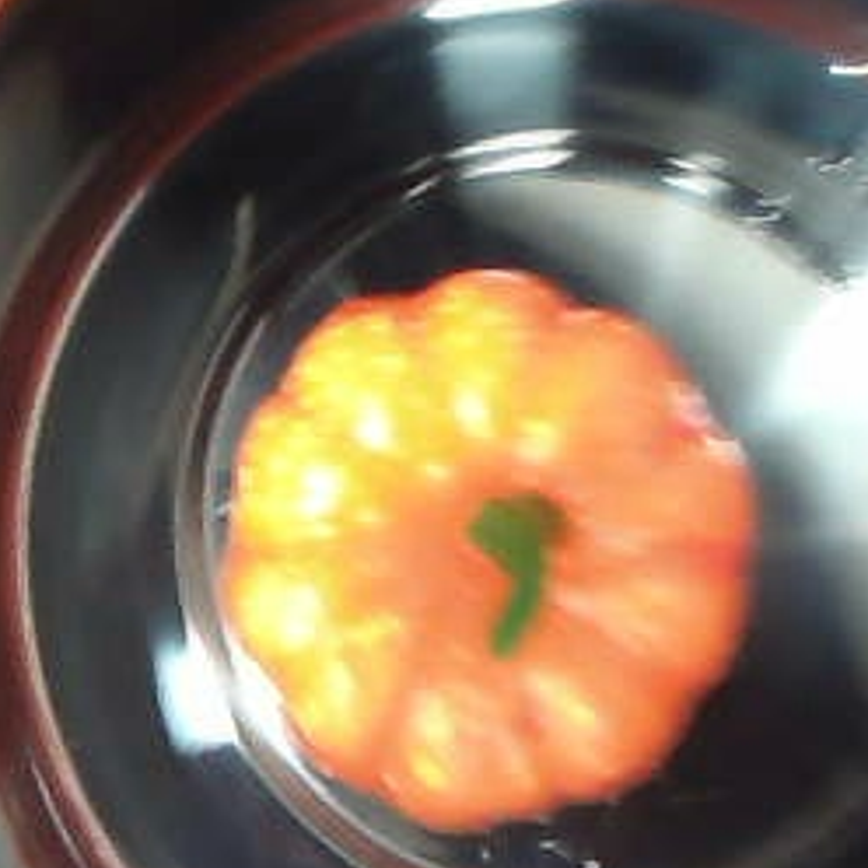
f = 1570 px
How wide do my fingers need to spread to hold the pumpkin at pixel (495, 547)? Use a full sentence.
The pumpkin at pixel (495, 547) measures 7.2 cm across.

